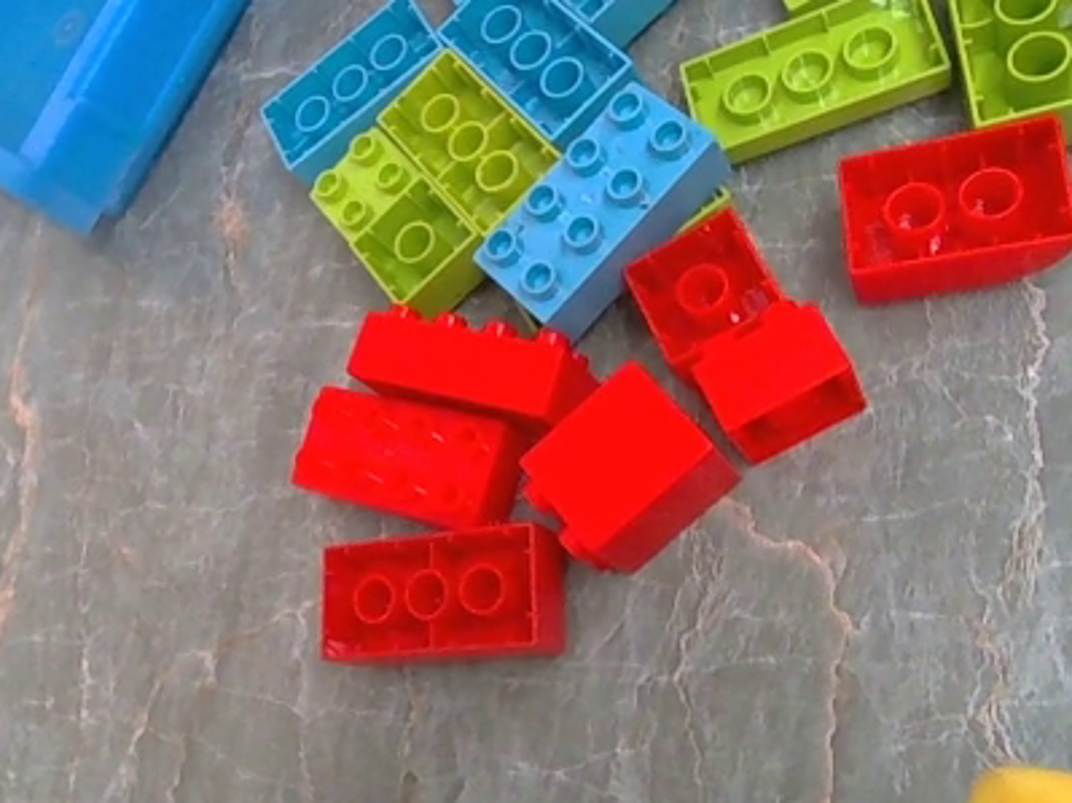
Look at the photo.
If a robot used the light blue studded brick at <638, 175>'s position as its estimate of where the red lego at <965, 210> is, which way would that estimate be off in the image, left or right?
Left

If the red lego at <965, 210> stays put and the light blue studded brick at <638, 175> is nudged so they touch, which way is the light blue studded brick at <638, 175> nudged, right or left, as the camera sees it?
Right

